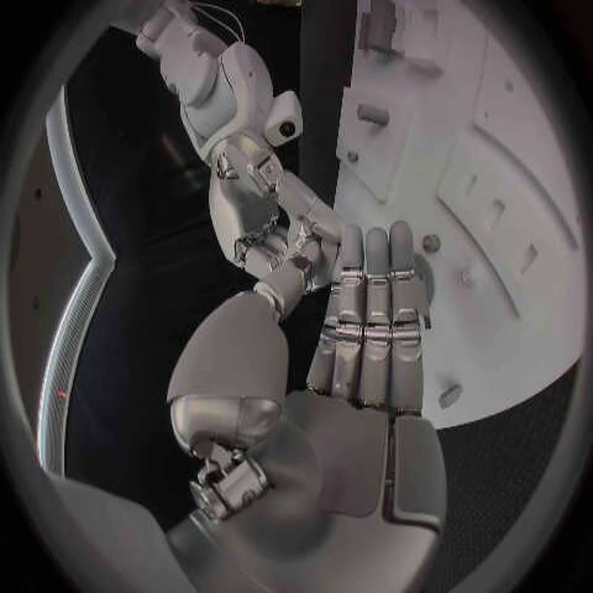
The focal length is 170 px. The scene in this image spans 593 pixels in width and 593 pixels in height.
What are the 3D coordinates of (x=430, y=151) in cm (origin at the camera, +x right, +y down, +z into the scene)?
(12.3, -11.0, 10.6)

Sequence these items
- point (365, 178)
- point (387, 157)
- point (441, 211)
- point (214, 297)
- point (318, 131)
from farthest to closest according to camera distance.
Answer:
point (214, 297) > point (318, 131) > point (365, 178) > point (387, 157) > point (441, 211)

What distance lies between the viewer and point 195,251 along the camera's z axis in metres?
1.052

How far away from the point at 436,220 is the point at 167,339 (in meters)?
1.022

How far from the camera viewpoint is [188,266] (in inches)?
38.48

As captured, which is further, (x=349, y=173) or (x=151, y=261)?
(x=151, y=261)

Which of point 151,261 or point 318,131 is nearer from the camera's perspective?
point 318,131

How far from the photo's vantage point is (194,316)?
783 millimetres

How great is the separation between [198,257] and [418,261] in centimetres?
120.4

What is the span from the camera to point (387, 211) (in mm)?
192

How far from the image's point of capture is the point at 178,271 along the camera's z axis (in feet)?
3.135

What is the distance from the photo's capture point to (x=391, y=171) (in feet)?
0.513

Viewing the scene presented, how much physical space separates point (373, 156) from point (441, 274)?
14.0 centimetres

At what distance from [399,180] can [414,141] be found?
42mm

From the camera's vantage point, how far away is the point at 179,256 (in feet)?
3.373

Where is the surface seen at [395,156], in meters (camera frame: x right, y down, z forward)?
(0.106, -0.124, 0.142)

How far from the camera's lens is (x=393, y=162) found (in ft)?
0.487

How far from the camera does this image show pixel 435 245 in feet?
0.408

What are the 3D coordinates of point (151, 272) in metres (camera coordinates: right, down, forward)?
(-1.075, -0.148, 0.945)

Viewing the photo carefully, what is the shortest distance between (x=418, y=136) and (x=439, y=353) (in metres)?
0.183

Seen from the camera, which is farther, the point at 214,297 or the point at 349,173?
the point at 214,297

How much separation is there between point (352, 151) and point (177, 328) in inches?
37.04

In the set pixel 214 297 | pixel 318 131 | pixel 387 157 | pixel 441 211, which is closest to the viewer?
pixel 441 211
